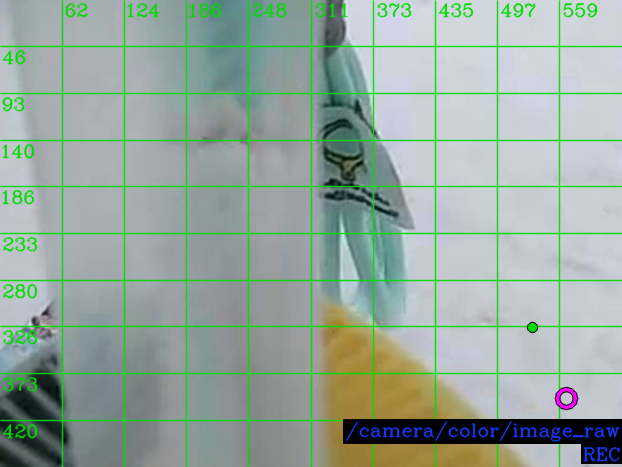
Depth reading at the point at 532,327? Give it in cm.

I'd estimate 30.0 centimeters.

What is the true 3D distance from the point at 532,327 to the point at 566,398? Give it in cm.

2.6 centimeters or so.

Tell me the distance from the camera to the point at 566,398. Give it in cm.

28.1 centimeters.

